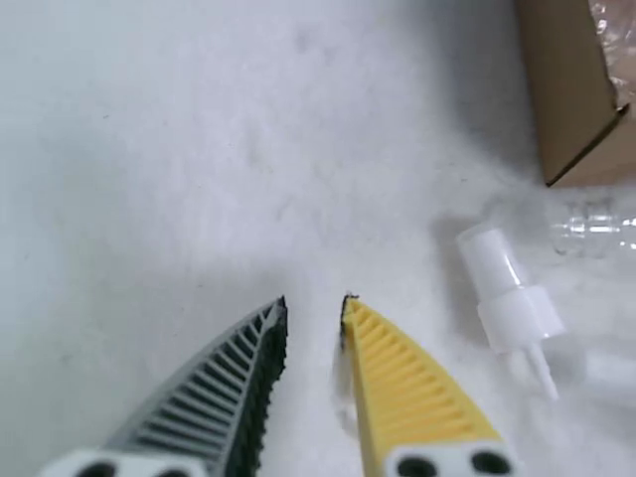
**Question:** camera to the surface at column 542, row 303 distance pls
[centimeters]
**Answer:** 15

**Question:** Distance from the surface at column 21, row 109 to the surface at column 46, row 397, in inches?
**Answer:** 5

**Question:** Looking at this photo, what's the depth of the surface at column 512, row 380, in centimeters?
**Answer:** 15

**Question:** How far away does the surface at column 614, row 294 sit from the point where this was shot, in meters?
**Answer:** 0.15

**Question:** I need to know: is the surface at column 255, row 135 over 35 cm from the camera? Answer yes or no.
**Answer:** No.

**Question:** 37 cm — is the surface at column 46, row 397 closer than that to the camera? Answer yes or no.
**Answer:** Yes.

